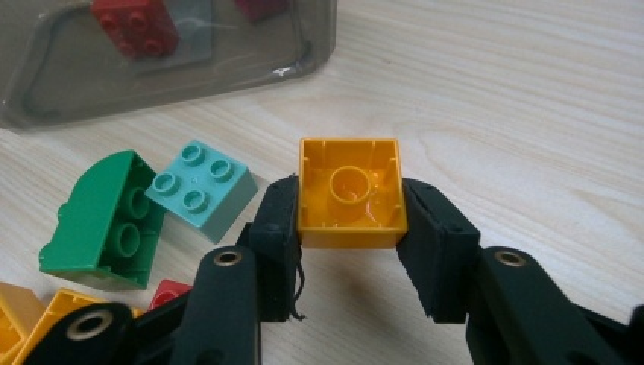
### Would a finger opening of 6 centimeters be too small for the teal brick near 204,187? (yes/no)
No

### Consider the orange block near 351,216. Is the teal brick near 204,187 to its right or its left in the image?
Left

